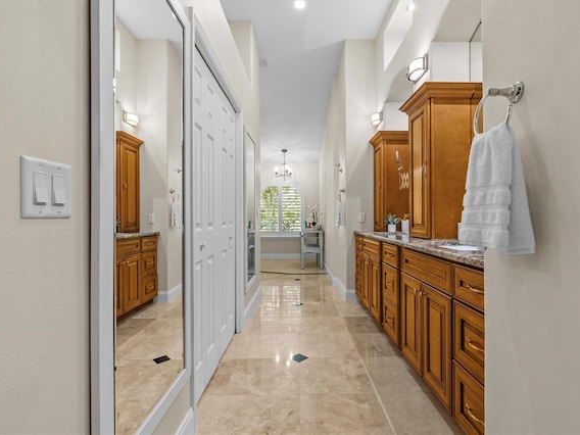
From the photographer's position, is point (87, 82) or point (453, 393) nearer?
point (87, 82)

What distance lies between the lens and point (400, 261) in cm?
232

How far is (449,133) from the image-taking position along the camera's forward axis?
245cm

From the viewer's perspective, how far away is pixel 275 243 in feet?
29.8

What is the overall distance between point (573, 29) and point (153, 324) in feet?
5.26

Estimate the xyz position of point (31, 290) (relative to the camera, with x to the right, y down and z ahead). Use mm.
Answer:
(-533, 151, 663)

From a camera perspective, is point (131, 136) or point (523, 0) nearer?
point (523, 0)

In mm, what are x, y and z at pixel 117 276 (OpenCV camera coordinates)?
(-537, 184, 996)

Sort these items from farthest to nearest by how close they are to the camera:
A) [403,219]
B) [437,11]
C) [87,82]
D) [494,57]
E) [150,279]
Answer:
[403,219]
[437,11]
[150,279]
[494,57]
[87,82]

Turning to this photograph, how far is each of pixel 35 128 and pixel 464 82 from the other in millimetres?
2774

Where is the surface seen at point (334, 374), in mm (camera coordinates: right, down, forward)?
(306, 1067, 2114)

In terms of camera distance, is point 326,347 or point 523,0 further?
point 326,347

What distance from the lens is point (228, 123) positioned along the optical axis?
267 centimetres

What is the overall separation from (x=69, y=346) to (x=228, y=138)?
2118mm

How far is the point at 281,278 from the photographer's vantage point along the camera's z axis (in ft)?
19.0

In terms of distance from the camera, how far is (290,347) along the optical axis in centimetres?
259

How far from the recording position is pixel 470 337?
4.47 feet

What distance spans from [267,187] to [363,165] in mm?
5737

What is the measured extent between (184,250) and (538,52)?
59.3 inches

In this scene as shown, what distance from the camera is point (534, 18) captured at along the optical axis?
2.69 ft

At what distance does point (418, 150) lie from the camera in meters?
2.69

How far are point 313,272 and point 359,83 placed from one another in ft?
12.3

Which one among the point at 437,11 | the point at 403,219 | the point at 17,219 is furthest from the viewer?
the point at 403,219
